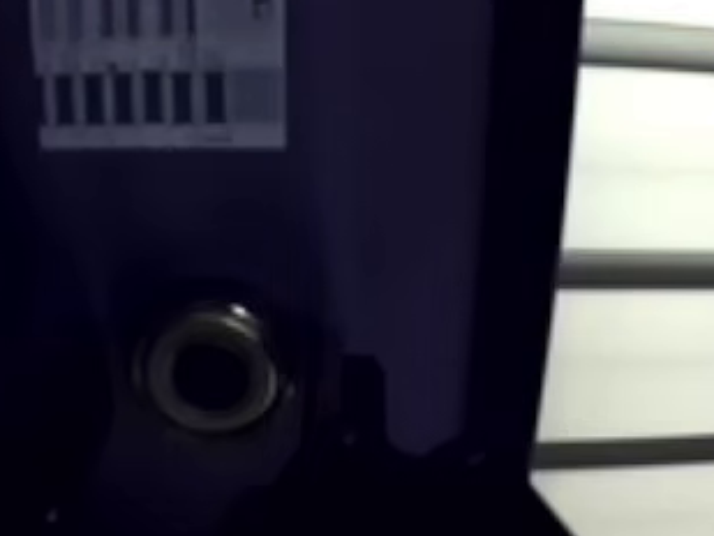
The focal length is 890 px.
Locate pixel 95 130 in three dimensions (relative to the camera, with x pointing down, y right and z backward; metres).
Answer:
(-0.027, -0.052, -0.169)

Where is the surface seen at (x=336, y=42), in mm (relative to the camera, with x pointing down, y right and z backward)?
(-42, -4, -163)

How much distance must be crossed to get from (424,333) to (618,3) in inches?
3.12

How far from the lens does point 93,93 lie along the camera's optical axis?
0.166m

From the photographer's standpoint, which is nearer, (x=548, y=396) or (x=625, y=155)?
(x=625, y=155)

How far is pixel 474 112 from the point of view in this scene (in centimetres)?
16.8

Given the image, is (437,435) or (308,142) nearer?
(308,142)

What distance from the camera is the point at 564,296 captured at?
192 millimetres

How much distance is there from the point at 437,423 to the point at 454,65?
8.0 cm

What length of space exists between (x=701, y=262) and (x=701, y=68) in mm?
46

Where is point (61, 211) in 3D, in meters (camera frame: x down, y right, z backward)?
(-0.012, -0.061, -0.176)

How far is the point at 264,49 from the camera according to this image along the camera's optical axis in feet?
0.535

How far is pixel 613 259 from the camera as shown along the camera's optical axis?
0.629 ft

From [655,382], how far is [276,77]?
112 millimetres

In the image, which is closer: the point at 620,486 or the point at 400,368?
the point at 400,368

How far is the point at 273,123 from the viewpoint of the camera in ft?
0.554

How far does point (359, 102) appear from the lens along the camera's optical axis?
16.7 centimetres

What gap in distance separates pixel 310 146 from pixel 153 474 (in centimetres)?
8.8

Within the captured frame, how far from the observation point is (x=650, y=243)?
0.609 ft

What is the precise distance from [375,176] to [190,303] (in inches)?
1.79

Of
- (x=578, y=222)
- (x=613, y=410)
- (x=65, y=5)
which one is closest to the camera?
(x=65, y=5)

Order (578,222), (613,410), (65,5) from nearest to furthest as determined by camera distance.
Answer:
1. (65,5)
2. (578,222)
3. (613,410)

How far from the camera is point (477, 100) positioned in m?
0.167
